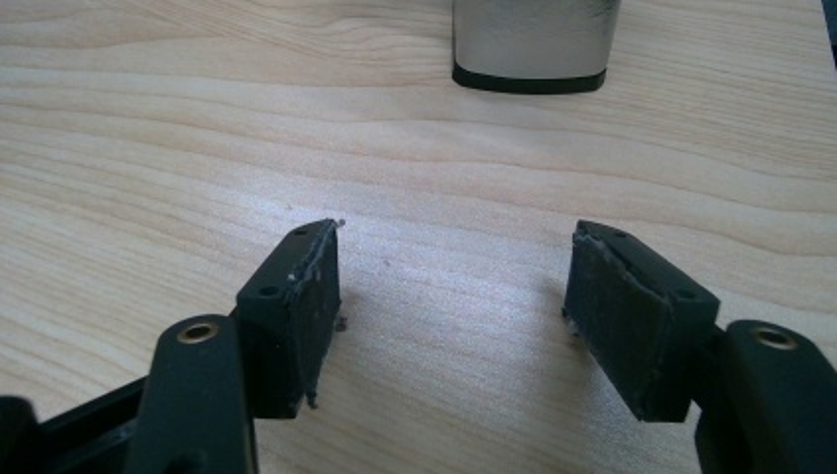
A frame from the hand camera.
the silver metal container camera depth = 139 mm
